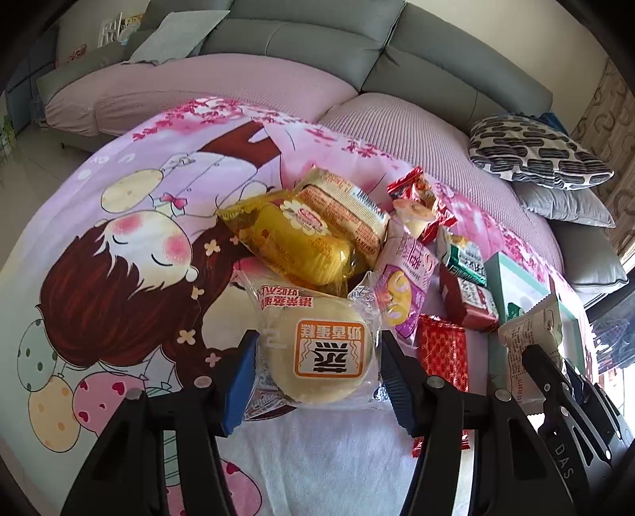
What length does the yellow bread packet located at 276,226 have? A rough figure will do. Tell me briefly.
It's 9 cm long.

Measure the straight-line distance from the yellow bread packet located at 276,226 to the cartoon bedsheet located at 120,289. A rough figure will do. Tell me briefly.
Straight line: 13 cm.

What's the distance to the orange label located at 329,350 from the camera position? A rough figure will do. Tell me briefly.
It's 10 cm away.

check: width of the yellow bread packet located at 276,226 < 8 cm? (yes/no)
Yes.

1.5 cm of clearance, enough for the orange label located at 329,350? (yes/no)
No.

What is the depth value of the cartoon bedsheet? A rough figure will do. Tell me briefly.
Somewhere near 14 cm.

